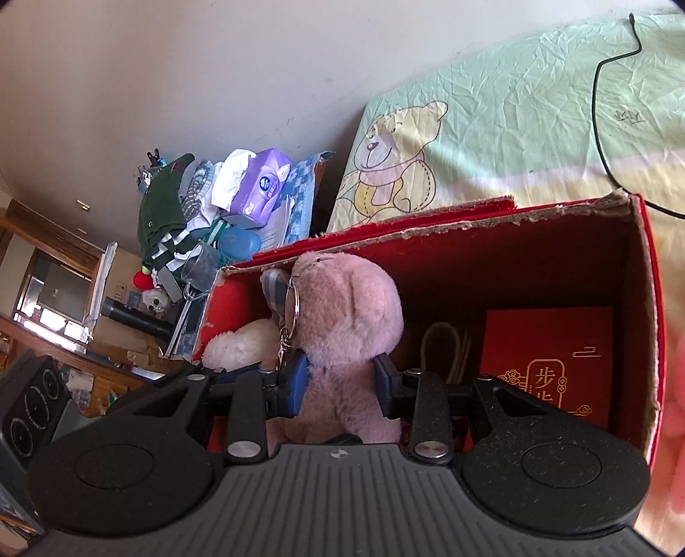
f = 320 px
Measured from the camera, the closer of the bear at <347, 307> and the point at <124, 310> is the bear at <347, 307>.
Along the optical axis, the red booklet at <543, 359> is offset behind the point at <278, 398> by 2 in.
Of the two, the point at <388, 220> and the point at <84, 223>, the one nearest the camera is the point at <388, 220>.
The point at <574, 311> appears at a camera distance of 5 in.
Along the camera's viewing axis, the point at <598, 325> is 5 in out.
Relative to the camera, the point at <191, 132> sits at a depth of 26 in.
